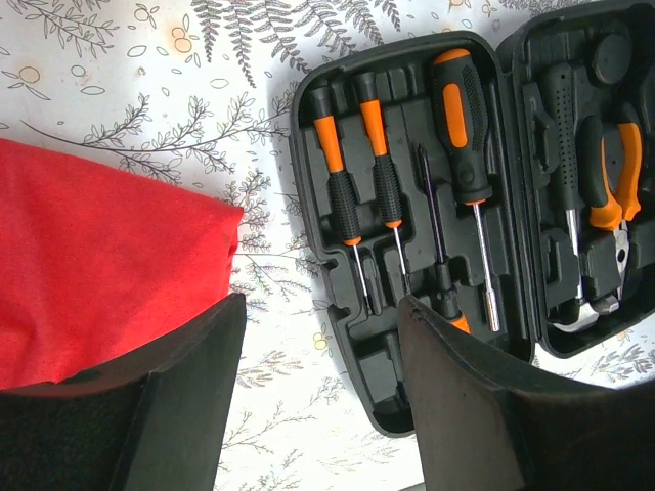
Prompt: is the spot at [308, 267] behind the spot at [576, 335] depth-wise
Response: No.

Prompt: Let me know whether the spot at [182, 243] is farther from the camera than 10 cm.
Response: Yes.

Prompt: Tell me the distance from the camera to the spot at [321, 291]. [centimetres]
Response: 27.5 cm.

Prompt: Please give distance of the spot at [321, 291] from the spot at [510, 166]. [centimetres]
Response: 15.3 cm.

